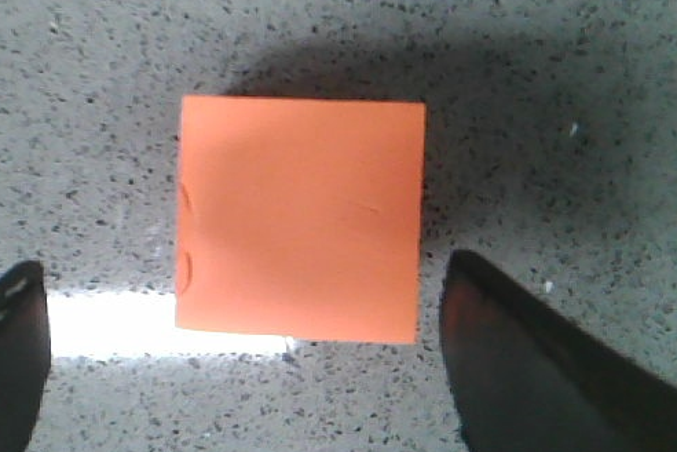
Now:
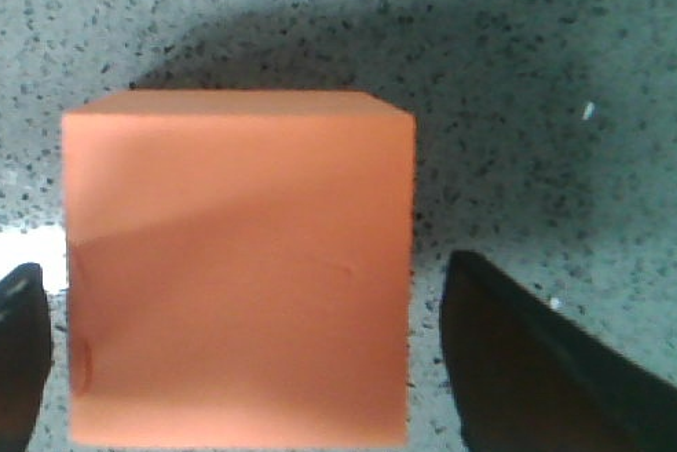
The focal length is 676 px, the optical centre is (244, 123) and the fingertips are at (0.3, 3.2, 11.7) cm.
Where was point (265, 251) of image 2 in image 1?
[317, 195]
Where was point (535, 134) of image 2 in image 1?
[531, 146]
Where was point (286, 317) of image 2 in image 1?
[331, 242]
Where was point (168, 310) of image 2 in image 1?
[247, 235]
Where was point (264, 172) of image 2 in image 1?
[319, 140]
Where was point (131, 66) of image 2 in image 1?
[216, 85]
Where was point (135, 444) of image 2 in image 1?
[219, 329]
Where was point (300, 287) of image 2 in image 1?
[341, 221]
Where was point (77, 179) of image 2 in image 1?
[190, 142]
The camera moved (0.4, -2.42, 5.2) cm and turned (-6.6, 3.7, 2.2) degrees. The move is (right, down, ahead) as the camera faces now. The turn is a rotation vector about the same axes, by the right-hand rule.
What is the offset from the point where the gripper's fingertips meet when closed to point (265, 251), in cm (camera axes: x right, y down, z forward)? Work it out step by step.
In image 1: (317, 195)
Lens distortion: small
Corrected for the turn = (317, 195) rotated by (6.6, -3.7, -2.2) degrees = (274, 115)
Disparity in y = 115 - 251 = -136 px
Pixels from centre = 115 - 123 = -8 px
Depth = (focal length * move down - pixels from centre * move ahead) / disparity = (676 * (-2.42) - (-8) * 5.2) / (-136) = (-1635.92 - (-41.6)) / (-136) = -1594.32 / (-136) = 11.7 cm
Right of the camera = (x - centre x) * depth / focal length = (265 - 244) * 11.7 / 676 = 0.4 cm
Down from the camera = (y - centre y) * depth / focal length = (251 - 123) * 11.7 / 676 = 2.2 cm
Offset = (right, down, depth) - fingertips = (0.4, 2.2, 11.7) - (0.3, 3.2, 11.7) = (0.1, -1.0, 0.0) cm
Would the fingertips close on that exact spot? yes
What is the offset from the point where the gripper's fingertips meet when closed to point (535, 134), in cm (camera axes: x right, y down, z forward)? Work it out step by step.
In image 1: (531, 146)
Lens distortion: small
Corrected for the turn = (531, 146) rotated by (6.6, -3.7, -2.2) degrees = (481, 58)
Disparity in y = 58 - 134 = -76 px
Pixels from centre = 58 - 123 = -65 px
Depth = (focal length * move down - pixels from centre * move ahead) / disparity = (676 * (-2.42) - (-65) * 5.2) / (-76) = (-1635.92 - (-338)) / (-76) = -1297.92 / (-76) = 17.1 cm
Right of the camera = (x - centre x) * depth / focal length = (535 - 244) * 17.1 / 676 = 7.4 cm
Down from the camera = (y - centre y) * depth / focal length = (134 - 123) * 17.1 / 676 = 0.3 cm
Offset = (right, down, depth) - fingertips = (7.4, 0.3, 17.1) - (0.3, 3.2, 11.7) = (7.1, -2.9, 5.4) cm
Would the fingertips close on that exact spot? no
